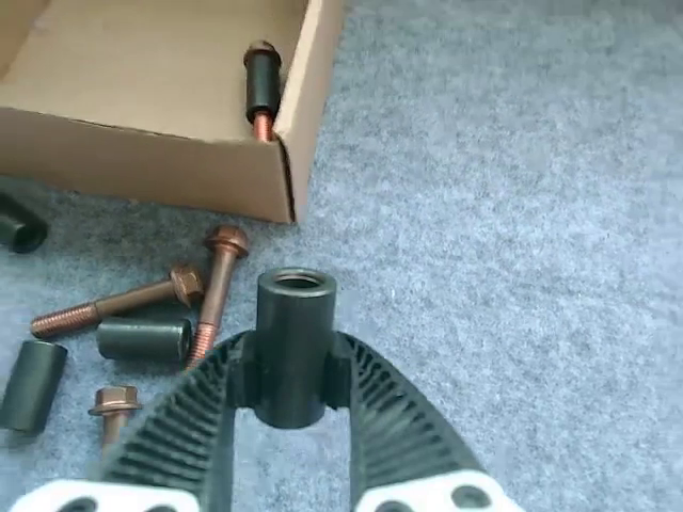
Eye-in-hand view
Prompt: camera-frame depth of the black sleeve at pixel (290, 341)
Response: 11.2 cm

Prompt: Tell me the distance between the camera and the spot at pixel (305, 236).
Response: 23.0 cm

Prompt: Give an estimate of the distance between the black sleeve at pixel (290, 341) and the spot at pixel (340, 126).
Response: 16.8 cm

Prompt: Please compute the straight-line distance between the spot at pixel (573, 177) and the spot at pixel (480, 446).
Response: 14.1 cm

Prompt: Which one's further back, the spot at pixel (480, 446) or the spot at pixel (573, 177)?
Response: The spot at pixel (573, 177)

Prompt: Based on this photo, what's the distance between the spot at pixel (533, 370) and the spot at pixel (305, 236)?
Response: 11.8 cm

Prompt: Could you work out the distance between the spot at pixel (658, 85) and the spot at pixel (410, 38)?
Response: 14.1 cm

